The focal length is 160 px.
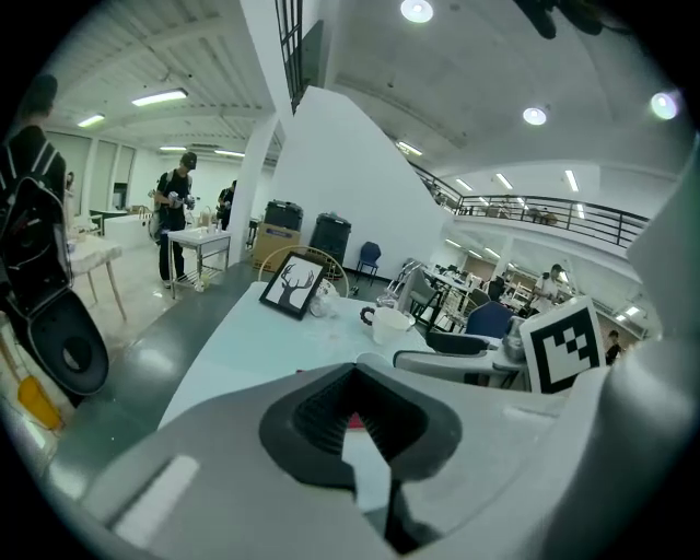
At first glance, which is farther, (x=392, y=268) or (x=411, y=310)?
(x=392, y=268)

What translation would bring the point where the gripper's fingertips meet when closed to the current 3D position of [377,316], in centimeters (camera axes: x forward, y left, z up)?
(35.5, -6.8, -4.7)

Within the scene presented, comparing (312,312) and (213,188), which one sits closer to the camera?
(312,312)

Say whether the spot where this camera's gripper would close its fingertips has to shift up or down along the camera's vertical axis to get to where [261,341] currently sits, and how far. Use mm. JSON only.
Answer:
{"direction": "down", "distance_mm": 81}

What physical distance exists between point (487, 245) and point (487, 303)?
13.959ft

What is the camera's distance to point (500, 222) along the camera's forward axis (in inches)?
125.79

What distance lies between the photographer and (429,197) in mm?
3338

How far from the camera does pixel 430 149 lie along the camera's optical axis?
4.09 meters

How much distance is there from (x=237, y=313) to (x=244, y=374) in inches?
7.81

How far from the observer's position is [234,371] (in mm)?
240

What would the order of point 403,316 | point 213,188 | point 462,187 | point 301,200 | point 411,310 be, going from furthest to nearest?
point 462,187, point 213,188, point 301,200, point 411,310, point 403,316

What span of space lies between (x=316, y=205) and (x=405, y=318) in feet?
9.57

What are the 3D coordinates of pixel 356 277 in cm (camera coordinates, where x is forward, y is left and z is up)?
(334.9, -9.5, 9.5)

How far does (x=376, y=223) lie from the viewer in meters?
3.23

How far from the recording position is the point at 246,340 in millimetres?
317

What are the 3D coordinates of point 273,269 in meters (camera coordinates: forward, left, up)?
(2.330, 1.156, 0.185)

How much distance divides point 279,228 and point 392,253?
236.1cm

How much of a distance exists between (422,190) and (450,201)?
2063 mm

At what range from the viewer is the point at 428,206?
339.8 centimetres

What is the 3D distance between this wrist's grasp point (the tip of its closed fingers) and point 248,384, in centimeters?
25.2

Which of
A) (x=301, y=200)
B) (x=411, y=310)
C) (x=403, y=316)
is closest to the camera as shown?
(x=403, y=316)

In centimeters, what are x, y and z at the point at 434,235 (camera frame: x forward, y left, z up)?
(369.0, -202.7, 112.8)

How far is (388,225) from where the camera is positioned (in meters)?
3.32

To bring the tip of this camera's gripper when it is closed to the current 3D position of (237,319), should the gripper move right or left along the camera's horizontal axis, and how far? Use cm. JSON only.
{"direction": "left", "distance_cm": 29.4}

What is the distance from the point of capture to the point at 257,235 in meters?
2.13

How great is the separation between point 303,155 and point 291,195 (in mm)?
765
